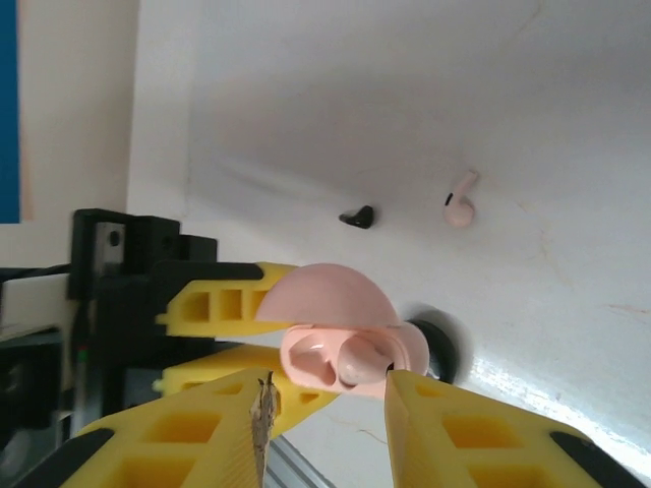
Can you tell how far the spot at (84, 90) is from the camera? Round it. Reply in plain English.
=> That's 60 centimeters.
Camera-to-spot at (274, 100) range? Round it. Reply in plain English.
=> It's roughly 35 centimeters from the lens.
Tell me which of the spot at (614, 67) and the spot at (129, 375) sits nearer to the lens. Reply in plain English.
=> Closer: the spot at (129, 375)
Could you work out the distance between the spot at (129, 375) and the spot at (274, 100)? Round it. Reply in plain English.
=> My estimate is 28 centimeters.
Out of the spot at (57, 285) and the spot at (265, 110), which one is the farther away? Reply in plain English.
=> The spot at (265, 110), I'd say.
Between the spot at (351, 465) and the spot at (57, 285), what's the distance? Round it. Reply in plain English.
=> It's about 25 centimeters.
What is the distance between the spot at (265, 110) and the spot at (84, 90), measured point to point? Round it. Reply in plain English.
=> Looks like 40 centimeters.
